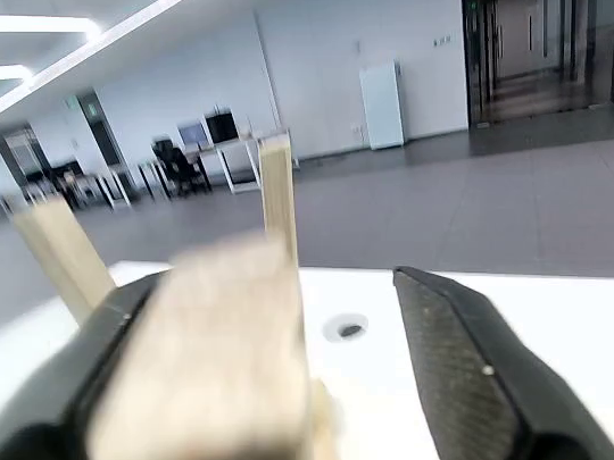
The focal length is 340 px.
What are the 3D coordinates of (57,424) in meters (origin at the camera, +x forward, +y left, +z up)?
(0.048, 0.036, -0.028)

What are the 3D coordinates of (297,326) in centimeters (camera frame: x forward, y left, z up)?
(7.3, 0.2, -2.1)

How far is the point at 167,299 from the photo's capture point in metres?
0.074

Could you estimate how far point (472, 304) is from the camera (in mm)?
69

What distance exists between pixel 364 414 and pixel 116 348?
0.263 metres

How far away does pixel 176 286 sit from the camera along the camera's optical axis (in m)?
0.079

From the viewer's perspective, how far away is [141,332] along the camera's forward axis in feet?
0.212

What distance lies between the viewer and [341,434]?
26.1cm

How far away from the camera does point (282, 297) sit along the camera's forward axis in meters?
0.080

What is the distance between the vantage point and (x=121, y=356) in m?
0.060

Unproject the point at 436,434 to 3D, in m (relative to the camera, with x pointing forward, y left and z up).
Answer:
(0.074, -0.028, -0.045)

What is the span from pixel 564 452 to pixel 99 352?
75mm

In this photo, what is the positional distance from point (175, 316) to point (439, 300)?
5.5 centimetres

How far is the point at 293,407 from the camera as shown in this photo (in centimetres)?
5.4

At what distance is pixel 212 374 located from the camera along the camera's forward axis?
0.196 feet

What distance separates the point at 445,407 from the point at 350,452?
0.218 meters

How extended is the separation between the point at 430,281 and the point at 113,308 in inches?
2.71
